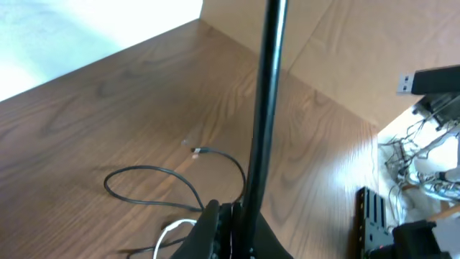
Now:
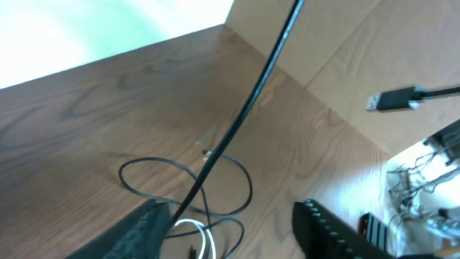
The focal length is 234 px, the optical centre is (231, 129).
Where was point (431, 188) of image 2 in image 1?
[425, 155]
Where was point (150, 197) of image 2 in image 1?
[142, 202]
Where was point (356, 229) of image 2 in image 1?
[353, 205]
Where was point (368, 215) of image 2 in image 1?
[363, 189]
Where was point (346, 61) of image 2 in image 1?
[324, 40]
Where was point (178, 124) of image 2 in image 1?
[163, 126]
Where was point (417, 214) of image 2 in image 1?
[417, 180]
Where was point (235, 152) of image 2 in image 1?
[224, 145]
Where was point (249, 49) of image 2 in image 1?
[227, 40]
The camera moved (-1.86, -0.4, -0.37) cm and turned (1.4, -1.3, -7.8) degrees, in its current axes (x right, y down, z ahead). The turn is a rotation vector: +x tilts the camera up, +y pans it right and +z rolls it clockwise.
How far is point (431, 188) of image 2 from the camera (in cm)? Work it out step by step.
Same point in image 1: (425, 155)
Lens distortion: small
Without the rotation = (425, 155) rotated by (-1.4, 1.3, 7.8) degrees = (429, 188)
Parallax in x = 429 − 431 = -2 px, too small to triangulate
Depth ≈ 250.7 cm
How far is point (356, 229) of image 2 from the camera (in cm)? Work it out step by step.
Same point in image 1: (353, 205)
Lens distortion: small
Without the rotation = (353, 205) rotated by (-1.4, 1.3, 7.8) degrees = (349, 229)
Parallax in x = 349 − 356 = -7 px, too small to triangulate
Depth ≈ 56.8 cm
